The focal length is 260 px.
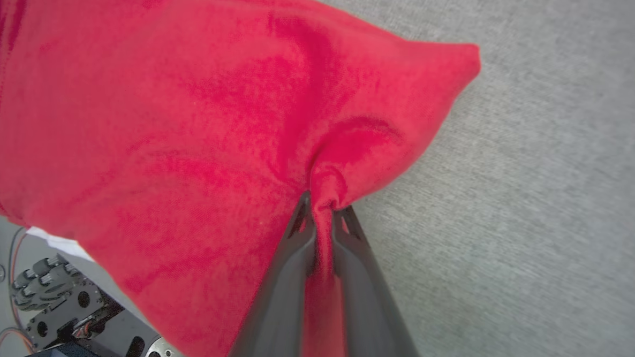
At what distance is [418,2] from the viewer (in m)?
0.113

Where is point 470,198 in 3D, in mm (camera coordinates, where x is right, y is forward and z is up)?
(63, 109, -8)

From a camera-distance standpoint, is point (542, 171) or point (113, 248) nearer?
point (542, 171)

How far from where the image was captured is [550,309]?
10.4 centimetres

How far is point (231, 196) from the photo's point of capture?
123 millimetres

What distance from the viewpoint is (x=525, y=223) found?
4.15 inches

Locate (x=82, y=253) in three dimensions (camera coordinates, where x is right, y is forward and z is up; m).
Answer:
(-0.132, 0.141, -0.042)

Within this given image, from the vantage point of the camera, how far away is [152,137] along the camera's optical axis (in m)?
0.129

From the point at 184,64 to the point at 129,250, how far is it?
0.099m

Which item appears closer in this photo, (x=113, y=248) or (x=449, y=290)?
(x=449, y=290)

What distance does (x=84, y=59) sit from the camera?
0.140 metres

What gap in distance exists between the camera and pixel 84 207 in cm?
13.8

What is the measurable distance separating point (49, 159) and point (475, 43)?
0.233 metres

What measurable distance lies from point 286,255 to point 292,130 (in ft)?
0.199

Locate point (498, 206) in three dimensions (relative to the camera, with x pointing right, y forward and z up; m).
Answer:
(0.074, 0.107, -0.012)

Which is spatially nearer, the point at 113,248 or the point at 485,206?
the point at 485,206

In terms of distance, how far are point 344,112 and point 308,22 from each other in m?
0.043

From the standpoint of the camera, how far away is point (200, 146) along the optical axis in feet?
0.410

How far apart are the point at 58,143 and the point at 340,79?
16.6 centimetres

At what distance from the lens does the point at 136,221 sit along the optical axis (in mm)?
132

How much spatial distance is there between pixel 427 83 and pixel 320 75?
0.042m
